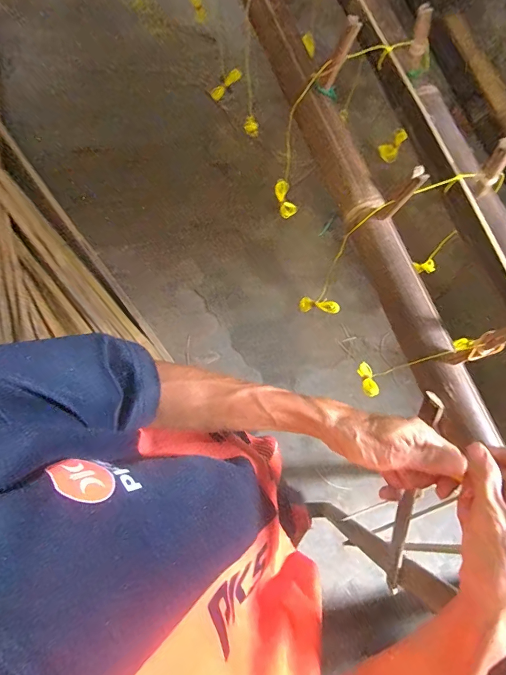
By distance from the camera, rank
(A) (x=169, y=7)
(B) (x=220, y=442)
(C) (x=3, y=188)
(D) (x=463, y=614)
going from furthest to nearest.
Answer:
(C) (x=3, y=188) > (A) (x=169, y=7) > (B) (x=220, y=442) > (D) (x=463, y=614)

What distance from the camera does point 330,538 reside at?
46.17 inches

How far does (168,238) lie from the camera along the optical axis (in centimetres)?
139.7

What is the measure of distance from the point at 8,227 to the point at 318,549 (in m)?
1.42

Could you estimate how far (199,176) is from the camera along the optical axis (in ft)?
4.62

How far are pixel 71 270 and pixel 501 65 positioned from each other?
5.529 ft

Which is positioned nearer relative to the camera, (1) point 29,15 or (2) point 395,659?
(2) point 395,659

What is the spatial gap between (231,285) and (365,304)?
0.47 metres

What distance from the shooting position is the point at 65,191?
1.42 metres

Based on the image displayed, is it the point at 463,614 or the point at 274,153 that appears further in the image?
the point at 274,153

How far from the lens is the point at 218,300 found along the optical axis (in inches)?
54.03

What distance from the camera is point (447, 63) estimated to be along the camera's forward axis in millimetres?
1524

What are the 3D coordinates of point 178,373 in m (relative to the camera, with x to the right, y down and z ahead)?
(-0.068, 0.032, 0.350)

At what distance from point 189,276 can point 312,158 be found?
570 mm

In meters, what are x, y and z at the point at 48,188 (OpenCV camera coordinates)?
(-0.758, -0.554, 1.432)

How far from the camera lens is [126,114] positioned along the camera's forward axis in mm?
1371

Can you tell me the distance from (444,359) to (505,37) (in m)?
1.57

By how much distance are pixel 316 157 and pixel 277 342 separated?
62.1 cm

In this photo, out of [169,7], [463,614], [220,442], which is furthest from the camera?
[169,7]

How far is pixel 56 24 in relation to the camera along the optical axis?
47.67 inches

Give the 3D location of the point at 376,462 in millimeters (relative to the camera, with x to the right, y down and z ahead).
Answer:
(102, 103, 319)

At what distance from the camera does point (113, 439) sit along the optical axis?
298 mm

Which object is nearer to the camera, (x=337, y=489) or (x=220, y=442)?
(x=220, y=442)
